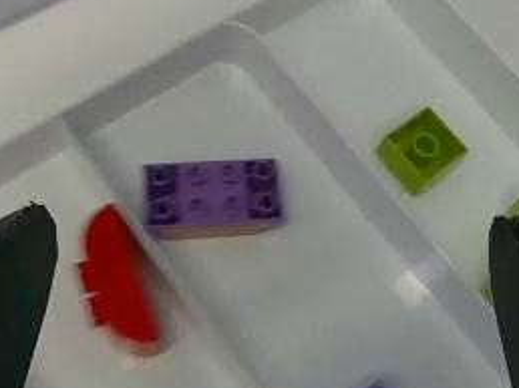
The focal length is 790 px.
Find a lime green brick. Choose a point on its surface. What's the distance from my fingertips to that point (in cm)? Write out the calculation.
Where the fingertips would meet: pixel (269, 227), depth: about 14.9 cm
Lime green brick: pixel (421, 147), depth: about 41.0 cm
Ahead = object depth - fingertip depth = 41.0 - 14.9 = 26.1 cm
Right of the fingertips: about 6.8 cm
Down from the fingertips: about -1.0 cm
Total distance = sqrt(ahead^2 + right^2 + down^2) = sqrt(26.1^2 + 6.8^2 + (-1.0)^2) = 27.0 cm
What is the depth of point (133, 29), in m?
0.425
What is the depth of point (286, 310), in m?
0.366
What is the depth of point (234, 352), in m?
0.353
